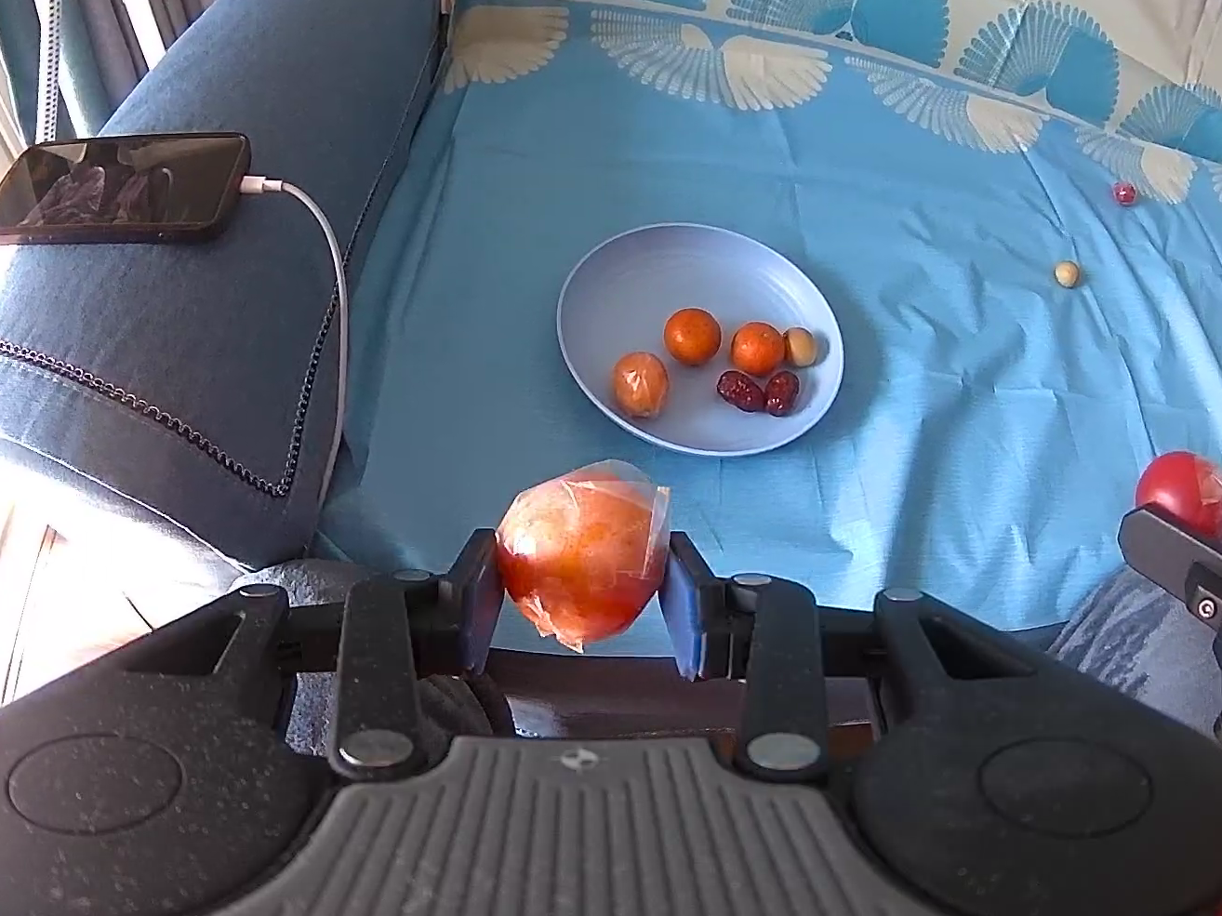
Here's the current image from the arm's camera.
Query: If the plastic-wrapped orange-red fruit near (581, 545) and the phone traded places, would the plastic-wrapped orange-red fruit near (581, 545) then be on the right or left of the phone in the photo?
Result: Left
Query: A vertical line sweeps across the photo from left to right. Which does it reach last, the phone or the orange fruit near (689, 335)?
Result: The orange fruit
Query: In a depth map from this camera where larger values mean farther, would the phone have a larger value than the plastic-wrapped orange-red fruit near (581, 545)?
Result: Yes
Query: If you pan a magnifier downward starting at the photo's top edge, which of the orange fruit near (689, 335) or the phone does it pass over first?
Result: The phone
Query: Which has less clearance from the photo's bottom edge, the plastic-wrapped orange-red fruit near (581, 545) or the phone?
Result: The plastic-wrapped orange-red fruit
